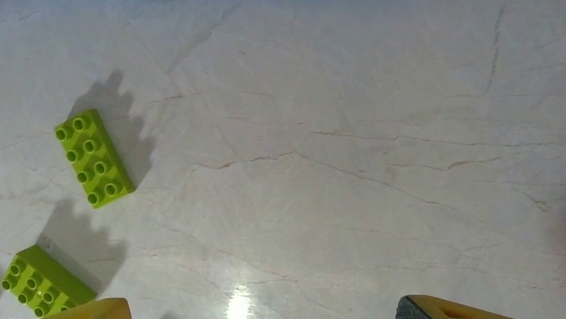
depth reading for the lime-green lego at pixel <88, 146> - 26.4 cm
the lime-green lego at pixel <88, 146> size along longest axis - 6.1 cm
